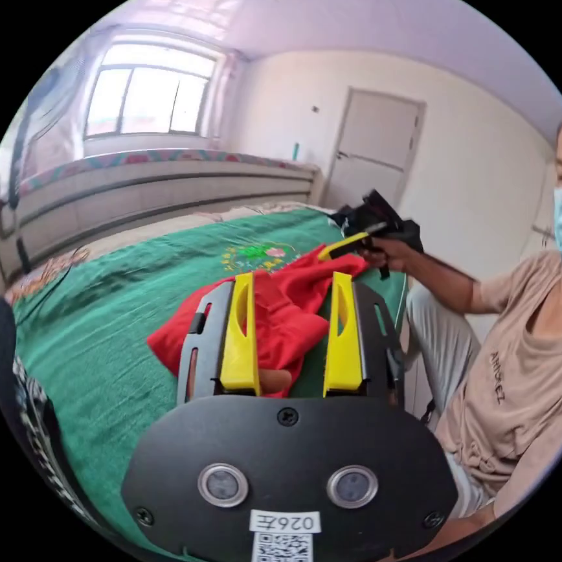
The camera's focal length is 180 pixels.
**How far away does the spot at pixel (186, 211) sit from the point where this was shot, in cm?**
about 165.0 cm

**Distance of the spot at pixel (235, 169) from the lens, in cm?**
about 184.8 cm

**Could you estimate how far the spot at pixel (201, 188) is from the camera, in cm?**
about 164.7 cm

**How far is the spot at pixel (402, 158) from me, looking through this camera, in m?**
about 2.233 m

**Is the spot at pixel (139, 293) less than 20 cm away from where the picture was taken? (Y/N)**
N

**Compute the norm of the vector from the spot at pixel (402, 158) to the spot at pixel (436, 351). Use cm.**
about 329.3 cm

